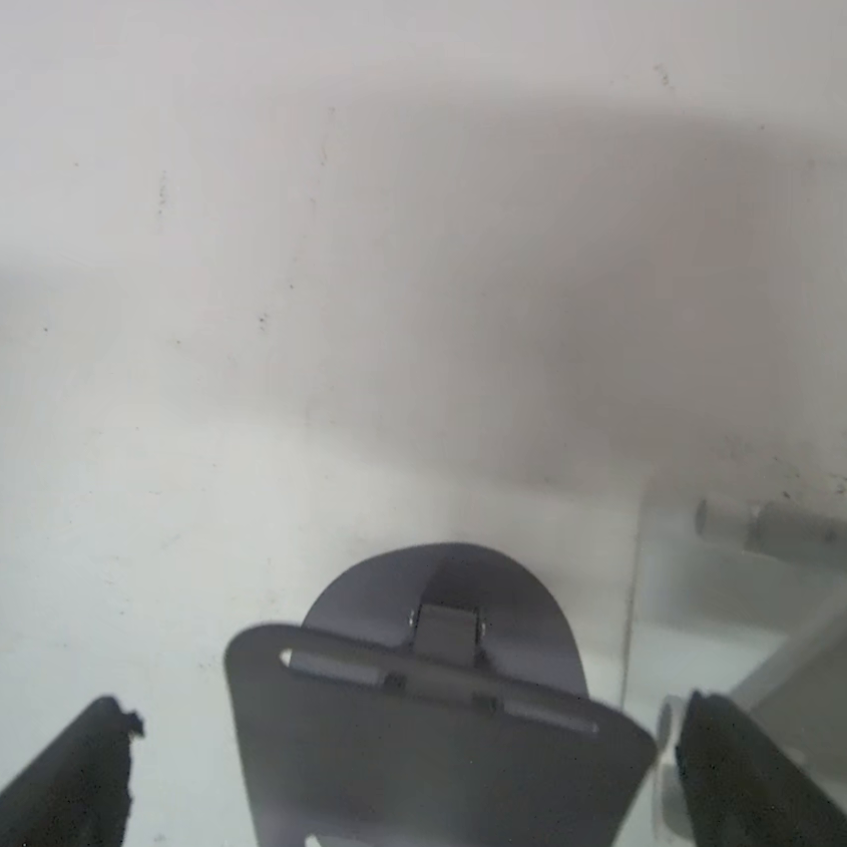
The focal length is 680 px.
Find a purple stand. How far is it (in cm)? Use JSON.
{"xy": [431, 785], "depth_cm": 10.2}
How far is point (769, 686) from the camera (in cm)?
10.5
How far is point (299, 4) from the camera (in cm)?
24.3
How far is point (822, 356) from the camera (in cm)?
20.2
